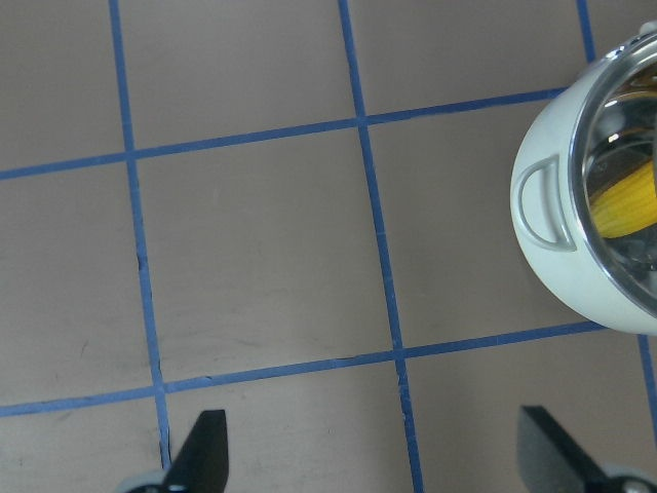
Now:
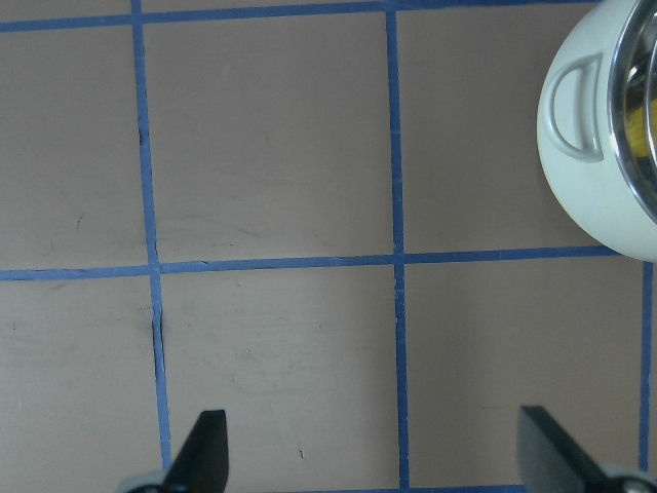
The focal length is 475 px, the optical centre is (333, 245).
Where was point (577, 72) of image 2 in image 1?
[539, 173]
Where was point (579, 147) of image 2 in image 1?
[552, 240]
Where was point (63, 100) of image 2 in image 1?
[64, 235]
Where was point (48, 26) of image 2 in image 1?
[49, 169]
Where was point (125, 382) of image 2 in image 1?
out of view
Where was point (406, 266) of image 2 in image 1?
[406, 361]
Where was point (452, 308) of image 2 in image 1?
[457, 399]
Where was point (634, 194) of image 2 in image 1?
[612, 281]
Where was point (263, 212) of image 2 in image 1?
[262, 321]
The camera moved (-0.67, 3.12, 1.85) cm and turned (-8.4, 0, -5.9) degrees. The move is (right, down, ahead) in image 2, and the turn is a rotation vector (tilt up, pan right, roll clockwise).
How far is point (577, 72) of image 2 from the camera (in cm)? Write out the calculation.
In image 1: (539, 173)
Lens distortion: small
Corrected for the turn = (539, 173) rotated by (8.4, 0, 5.9) degrees = (555, 122)
Shift in y = 122 - 72 = 50 px
Pixels from centre = 122 - 245 = -123 px
Depth = (focal length * move down - pixels from centre * move ahead) / shift = (475 * 3.12 - (-123) * 1.85) / 50 = (1482 - (-227.55)) / 50 = 1709.55 / 50 = 34.2 cm
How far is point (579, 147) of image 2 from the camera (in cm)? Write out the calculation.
In image 1: (552, 240)
Lens distortion: small
Corrected for the turn = (552, 240) rotated by (8.4, 0, 5.9) degrees = (557, 193)
Shift in y = 193 - 147 = 46 px
Pixels from centre = 193 - 245 = -52 px
Depth = (focal length * move down - pixels from centre * move ahead) / shift = (475 * 3.12 - (-52) * 1.85) / 46 = (1482 - (-96.2)) / 46 = 1578.2 / 46 = 34.3 cm
